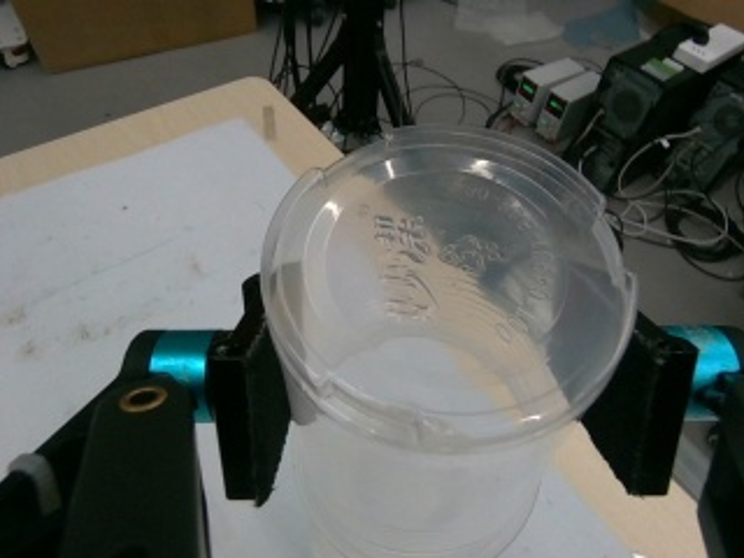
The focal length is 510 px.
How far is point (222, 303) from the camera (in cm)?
41.0
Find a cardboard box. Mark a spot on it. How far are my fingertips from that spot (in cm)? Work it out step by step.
Where the fingertips would meet: pixel (413, 307), depth ≈ 11.2 cm
Cardboard box: pixel (84, 31), depth ≈ 158.3 cm
Ahead = object depth − fingertip depth = 158.3 − 11.2 = 147.1 cm
Right of the fingertips ≈ -92.0 cm
Down from the fingertips ≈ -78.6 cm
Total distance = √(ahead² + right² + down²) = √(147.1² + (-92.0)² + (-78.6)²) = 190.5 cm
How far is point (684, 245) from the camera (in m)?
1.37
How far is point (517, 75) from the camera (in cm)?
182.8
